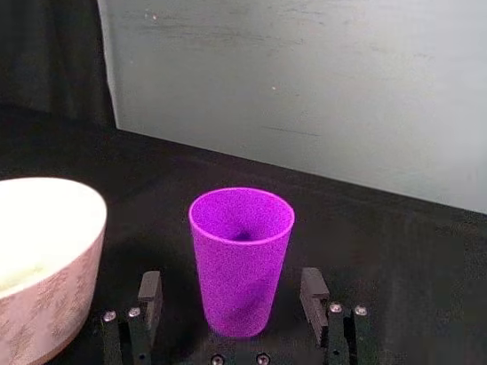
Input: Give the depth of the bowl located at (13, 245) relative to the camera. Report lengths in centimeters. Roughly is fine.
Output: 27 cm
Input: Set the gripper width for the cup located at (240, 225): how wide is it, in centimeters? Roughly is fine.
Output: 5 cm
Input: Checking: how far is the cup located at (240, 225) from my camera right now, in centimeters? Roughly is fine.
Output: 25 cm
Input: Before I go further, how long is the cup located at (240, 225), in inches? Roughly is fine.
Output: 4 in
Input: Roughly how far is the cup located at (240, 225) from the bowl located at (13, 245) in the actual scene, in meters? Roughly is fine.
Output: 0.17 m
